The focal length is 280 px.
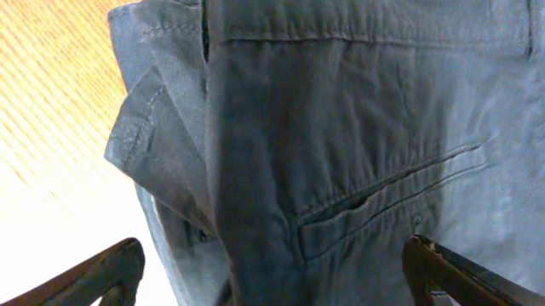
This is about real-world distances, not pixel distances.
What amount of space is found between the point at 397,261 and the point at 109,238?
210 millimetres

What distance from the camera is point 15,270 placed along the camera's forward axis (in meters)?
0.17

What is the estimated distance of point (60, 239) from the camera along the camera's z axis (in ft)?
0.59

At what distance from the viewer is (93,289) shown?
0.234 ft

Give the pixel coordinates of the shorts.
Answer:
(358,127)

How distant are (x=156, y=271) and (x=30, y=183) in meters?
0.10

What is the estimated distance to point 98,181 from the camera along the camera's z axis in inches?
7.45

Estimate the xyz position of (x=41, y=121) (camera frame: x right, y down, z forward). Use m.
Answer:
(-0.156, -0.022, 0.183)

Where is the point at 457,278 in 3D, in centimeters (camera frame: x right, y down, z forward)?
(4.6, 3.1, 6.8)

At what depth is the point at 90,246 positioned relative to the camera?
0.18 metres

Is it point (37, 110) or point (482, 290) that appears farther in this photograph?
point (37, 110)

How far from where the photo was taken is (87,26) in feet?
0.65

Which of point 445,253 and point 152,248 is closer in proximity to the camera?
point 445,253

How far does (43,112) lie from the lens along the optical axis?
7.25 inches

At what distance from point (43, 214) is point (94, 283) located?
0.15 meters

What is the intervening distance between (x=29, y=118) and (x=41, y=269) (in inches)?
3.87

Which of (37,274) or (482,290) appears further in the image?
(37,274)

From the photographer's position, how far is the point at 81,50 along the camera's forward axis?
7.65 inches
